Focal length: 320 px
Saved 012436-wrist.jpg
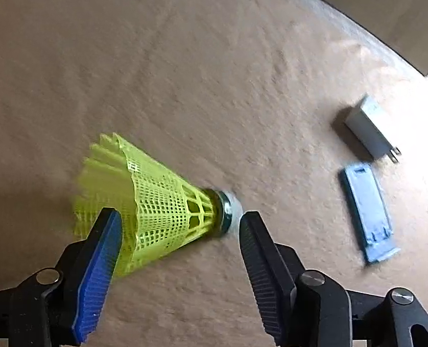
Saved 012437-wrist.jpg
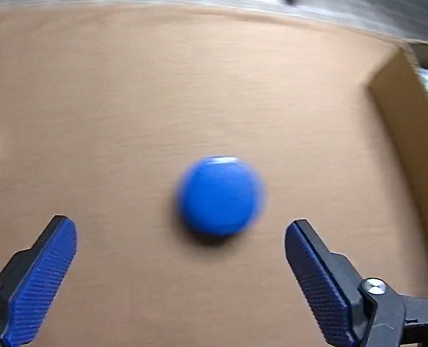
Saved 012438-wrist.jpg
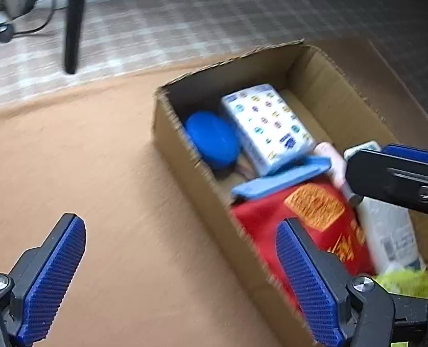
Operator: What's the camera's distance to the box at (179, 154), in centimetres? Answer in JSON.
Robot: {"estimate_cm": 22}
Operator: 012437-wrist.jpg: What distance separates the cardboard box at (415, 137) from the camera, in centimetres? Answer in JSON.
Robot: {"estimate_cm": 23}
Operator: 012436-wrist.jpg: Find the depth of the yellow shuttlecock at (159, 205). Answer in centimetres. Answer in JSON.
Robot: {"estimate_cm": 12}
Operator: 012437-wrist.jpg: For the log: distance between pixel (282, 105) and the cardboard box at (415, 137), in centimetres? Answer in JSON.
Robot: {"estimate_cm": 12}
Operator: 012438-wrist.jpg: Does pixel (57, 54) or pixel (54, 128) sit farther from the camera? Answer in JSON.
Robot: {"estimate": "pixel (57, 54)"}
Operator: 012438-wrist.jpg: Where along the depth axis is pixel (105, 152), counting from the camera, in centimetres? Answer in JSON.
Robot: {"estimate_cm": 24}
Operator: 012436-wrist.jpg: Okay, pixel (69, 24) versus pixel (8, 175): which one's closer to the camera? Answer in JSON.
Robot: {"estimate": "pixel (8, 175)"}
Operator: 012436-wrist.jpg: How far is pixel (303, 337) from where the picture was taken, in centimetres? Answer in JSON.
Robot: {"estimate_cm": 7}
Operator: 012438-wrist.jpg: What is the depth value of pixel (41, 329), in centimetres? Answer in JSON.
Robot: {"estimate_cm": 7}
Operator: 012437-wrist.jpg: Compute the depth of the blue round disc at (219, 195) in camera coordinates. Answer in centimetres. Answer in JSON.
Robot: {"estimate_cm": 18}
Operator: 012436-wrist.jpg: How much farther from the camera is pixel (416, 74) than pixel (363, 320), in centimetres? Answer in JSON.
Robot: {"estimate_cm": 30}
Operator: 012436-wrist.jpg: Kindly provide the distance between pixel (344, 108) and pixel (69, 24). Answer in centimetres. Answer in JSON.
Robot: {"estimate_cm": 22}
